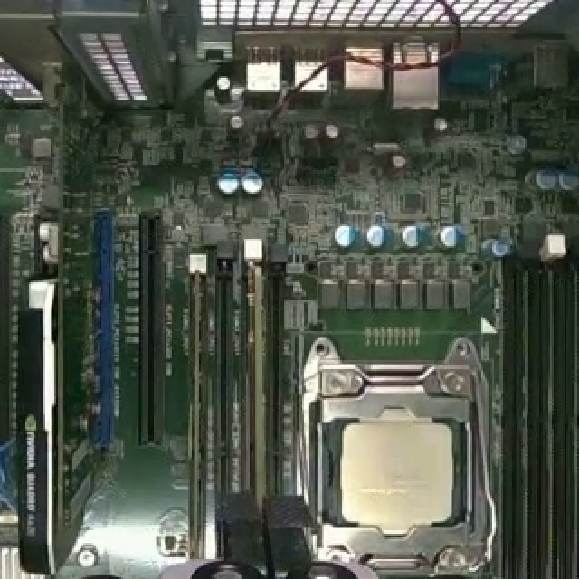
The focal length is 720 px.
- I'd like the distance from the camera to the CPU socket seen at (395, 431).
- 27.8 centimeters
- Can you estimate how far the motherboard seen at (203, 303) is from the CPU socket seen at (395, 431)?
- 8.9 centimeters
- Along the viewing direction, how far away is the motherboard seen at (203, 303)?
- 28.2 centimeters
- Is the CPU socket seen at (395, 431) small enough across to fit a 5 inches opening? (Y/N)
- Y
